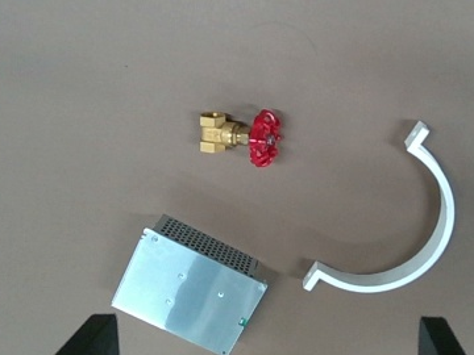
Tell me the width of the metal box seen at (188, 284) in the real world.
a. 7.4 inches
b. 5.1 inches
b
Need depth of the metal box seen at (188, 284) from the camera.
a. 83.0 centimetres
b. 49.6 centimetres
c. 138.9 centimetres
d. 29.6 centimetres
b
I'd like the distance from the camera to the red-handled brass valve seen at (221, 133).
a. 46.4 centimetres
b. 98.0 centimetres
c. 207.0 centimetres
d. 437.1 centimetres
a
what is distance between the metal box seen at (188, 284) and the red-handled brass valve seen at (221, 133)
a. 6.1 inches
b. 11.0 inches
a
